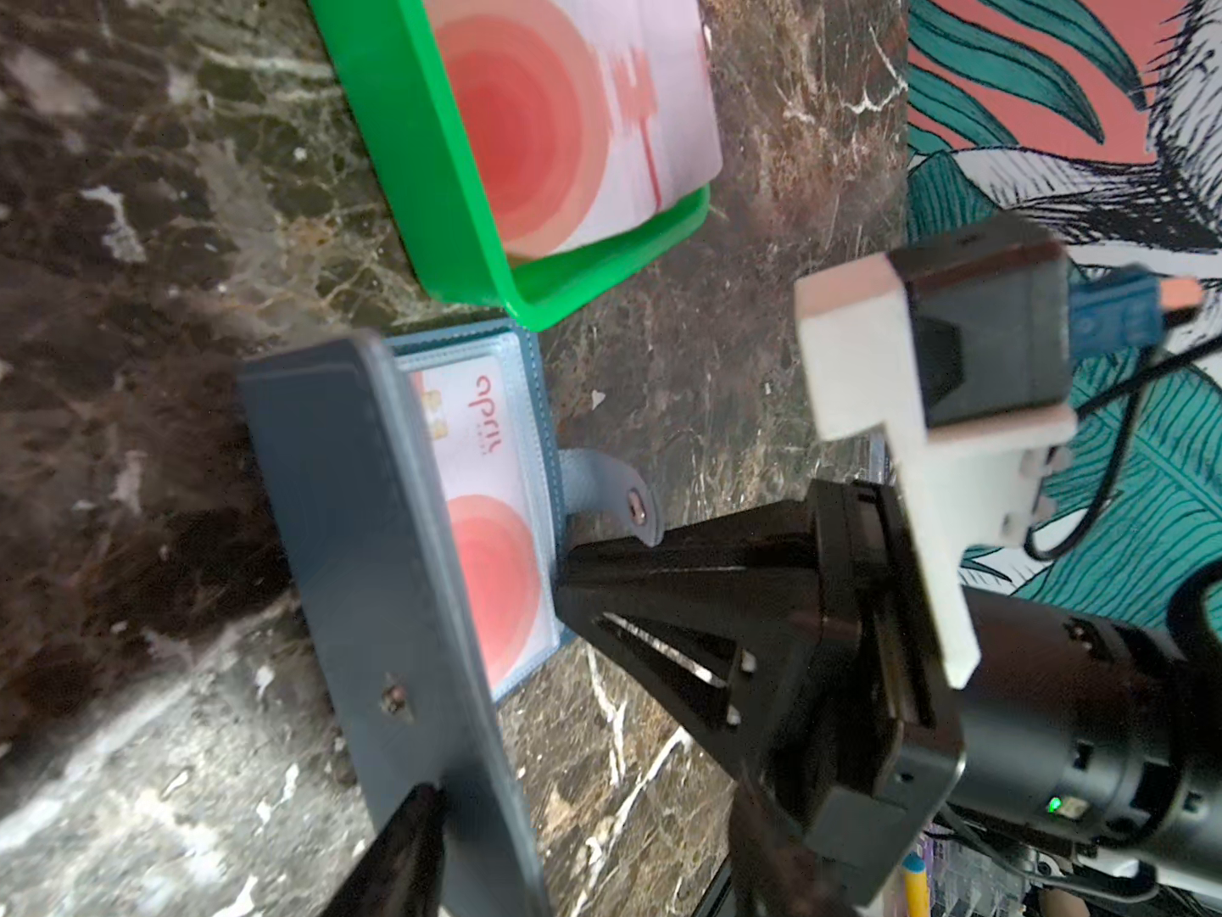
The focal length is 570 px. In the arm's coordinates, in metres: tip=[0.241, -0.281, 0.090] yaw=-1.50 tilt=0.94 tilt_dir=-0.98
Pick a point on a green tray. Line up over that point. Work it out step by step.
Green tray: pixel (374, 26)
Where the gripper would land: (358, 695)
Error right in the image ≈ -0.011 m, after correcting for the viewing angle (in raw pixels, the point is right of the landing spot)
Error up in the image ≈ 0.130 m
Image right, in the arm's axes = (cos(yaw), sin(yaw)) = (cos(-1.50), sin(-1.50)) = (0.071, -0.997)
Image up, in the arm's axes = (-sin(yaw), cos(yaw)) = (0.997, 0.071)
Move = error right * image right + error up * image up = -0.011 * (0.071, -0.997) + 0.130 * (0.997, 0.071) = (0.129, 0.020) m
Goal = tip + move = (0.241, -0.281) + (0.129, 0.020) = (0.370, -0.261) m
Length of the move = sqrt(0.129^2 + 0.020^2) = 0.131 m
Lined up to begin with (within 0.02 m)? 0.131 >= 0.02, so no
